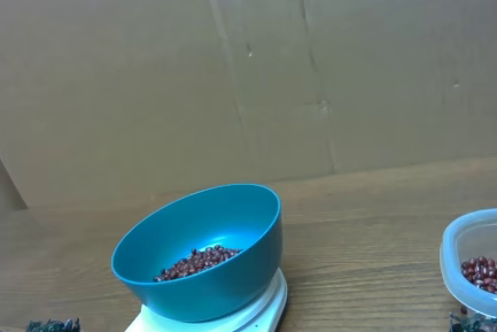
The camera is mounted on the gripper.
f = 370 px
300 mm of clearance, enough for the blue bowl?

Yep.

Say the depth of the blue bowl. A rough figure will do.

The picture puts the blue bowl at a depth of 431 mm.

